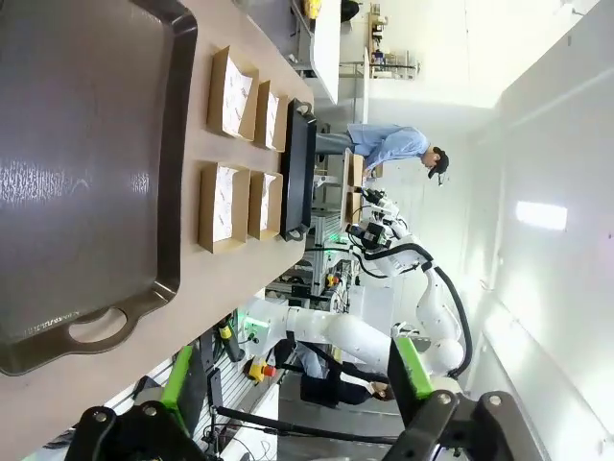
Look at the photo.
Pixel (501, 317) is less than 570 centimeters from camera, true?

Yes.

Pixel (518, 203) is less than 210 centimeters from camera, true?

No.

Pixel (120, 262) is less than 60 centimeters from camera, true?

Yes.

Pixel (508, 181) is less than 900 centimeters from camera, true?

Yes.

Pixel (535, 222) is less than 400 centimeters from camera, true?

Yes.

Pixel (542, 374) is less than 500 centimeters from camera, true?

Yes.

